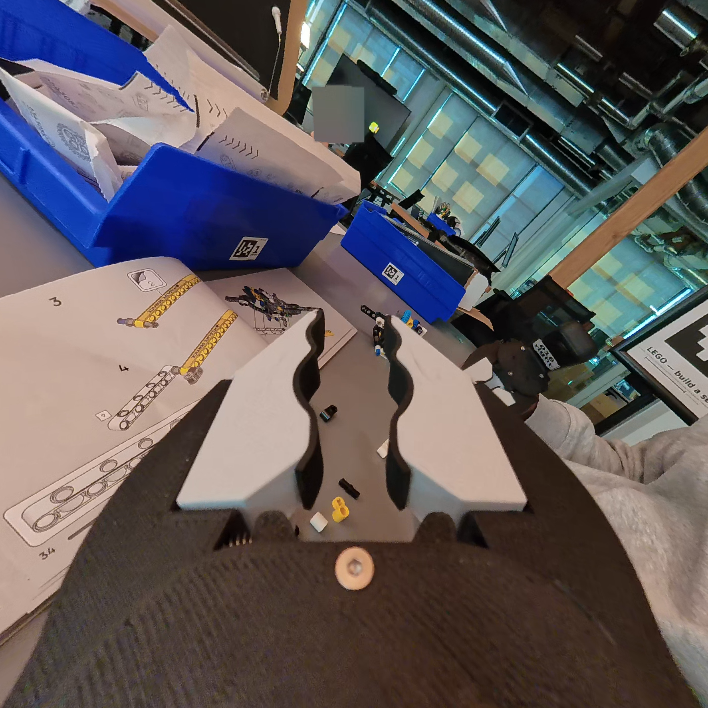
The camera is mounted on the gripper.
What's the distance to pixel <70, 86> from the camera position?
About 236 mm.
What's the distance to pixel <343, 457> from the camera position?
About 242 mm.
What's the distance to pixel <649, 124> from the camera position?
About 3342 mm.
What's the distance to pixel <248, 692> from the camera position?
About 40 mm.
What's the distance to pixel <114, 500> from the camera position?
About 65 mm.
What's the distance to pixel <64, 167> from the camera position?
About 194 mm.
